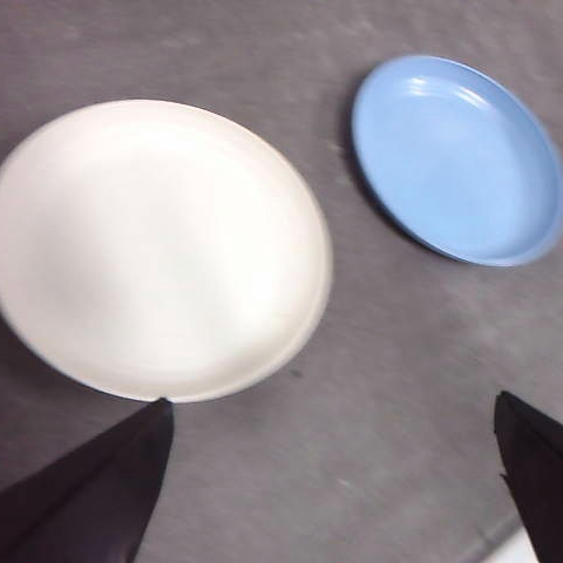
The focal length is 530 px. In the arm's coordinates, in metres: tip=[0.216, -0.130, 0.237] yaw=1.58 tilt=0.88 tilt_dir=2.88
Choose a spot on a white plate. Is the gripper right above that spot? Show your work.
White plate: pixel (156, 257)
Where the gripper would land: (224, 500)
Offset right in the image ≈ -0.059 m
Offset up in the image ≈ 0.144 m
Image right, in the arm's axes = (cos(yaw), sin(yaw)) = (cos(1.58), sin(1.58)) = (-0.009, 1.000)
Image up, in the arm's axes = (-sin(yaw), cos(yaw)) = (-1.000, -0.009)
Move = offset right × image right + offset up × image up = -0.059 × (-0.009, 1.000) + 0.144 × (-1.000, -0.009) = (-0.143, -0.060) m
New position = tip + move = (0.216, -0.130) + (-0.143, -0.060) = (0.073, -0.190) m
Length of the move = √((-0.143)² + (-0.060)²) = 0.155 m
Lined up (within 0.02 m)? 0.155 ≥ 0.02, so no
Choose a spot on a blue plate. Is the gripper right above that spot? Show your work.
Blue plate: pixel (459, 161)
Where the gripper would land: (224, 500)
Offset right in the image ≈ 0.178 m
Offset up in the image ≈ 0.280 m
Image right, in the arm's axes = (cos(yaw), sin(yaw)) = (cos(1.58), sin(1.58)) = (-0.009, 1.000)
Image up, in the arm's axes = (-sin(yaw), cos(yaw)) = (-1.000, -0.009)
Move = offset right × image right + offset up × image up = 0.178 × (-0.009, 1.000) + 0.280 × (-1.000, -0.009) = (-0.282, 0.175) m
New position = tip + move = (0.216, -0.130) + (-0.282, 0.175) = (-0.066, 0.045) m
Length of the move = √((-0.282)² + 0.175²) = 0.332 m
Lined up (within 0.02 m)? 0.332 ≥ 0.02, so no
